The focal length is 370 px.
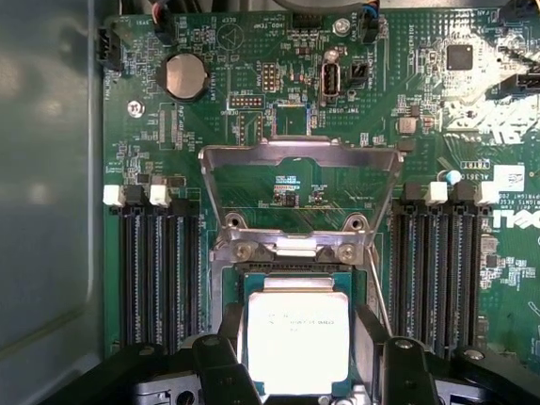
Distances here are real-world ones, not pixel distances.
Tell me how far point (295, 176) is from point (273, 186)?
1.1 centimetres

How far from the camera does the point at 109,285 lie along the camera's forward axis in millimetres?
172

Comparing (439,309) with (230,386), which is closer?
(230,386)

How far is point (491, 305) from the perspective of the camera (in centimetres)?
16.4

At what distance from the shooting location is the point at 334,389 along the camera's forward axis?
0.14m

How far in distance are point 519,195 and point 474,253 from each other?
3.3 cm

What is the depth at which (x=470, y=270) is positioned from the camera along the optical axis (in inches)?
6.36

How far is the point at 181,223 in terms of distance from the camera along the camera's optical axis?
0.555 ft

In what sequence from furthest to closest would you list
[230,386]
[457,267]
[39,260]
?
[457,267] → [39,260] → [230,386]

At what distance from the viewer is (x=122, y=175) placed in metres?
0.17

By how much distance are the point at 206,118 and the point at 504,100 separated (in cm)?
13.2

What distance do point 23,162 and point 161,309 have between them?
8.5 centimetres

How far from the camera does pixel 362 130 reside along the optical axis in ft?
0.54

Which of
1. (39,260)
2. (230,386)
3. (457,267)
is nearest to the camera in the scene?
(230,386)

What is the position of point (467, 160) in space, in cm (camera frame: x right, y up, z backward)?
(8.7, 1.8, -16.3)

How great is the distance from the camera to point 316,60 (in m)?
0.17

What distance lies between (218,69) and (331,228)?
3.50 inches

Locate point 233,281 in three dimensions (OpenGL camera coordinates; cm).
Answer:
(-1.6, -3.6, -16.8)

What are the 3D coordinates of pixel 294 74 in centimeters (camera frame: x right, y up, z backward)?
(1.1, 5.7, -16.7)

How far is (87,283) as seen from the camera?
0.17m

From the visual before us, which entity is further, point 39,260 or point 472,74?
point 472,74

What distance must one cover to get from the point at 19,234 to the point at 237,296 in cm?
8.8

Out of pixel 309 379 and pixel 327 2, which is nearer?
pixel 309 379
